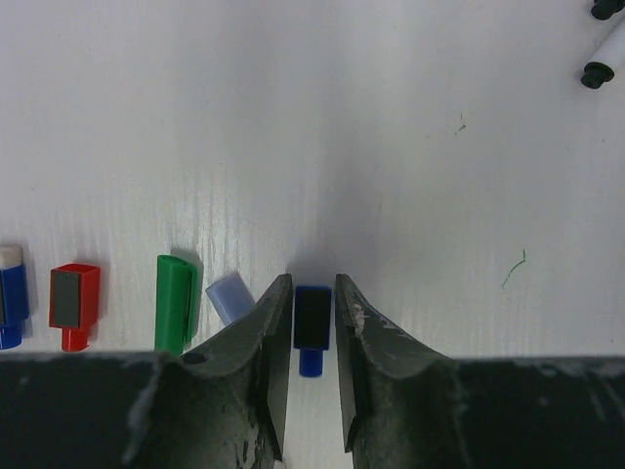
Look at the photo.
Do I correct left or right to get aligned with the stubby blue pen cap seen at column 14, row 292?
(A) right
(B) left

(B) left

